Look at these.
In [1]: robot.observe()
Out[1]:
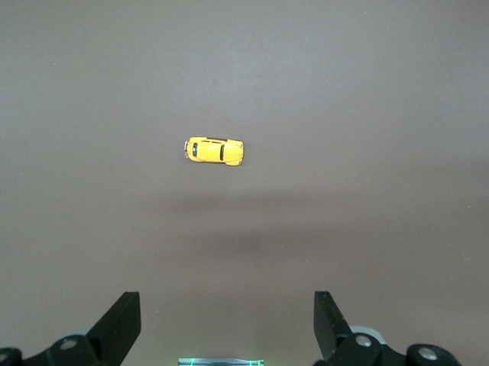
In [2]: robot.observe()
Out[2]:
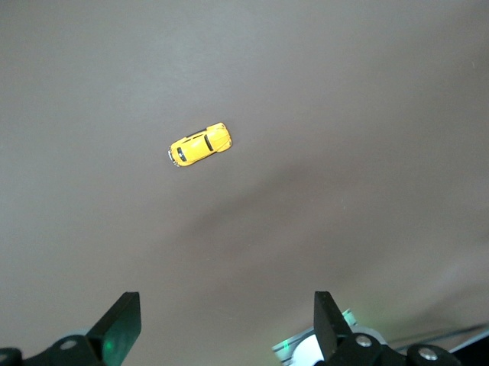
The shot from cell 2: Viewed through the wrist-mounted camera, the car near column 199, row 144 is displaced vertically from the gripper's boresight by 10.3 cm up.
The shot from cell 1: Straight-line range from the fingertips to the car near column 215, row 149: 39.4 cm.
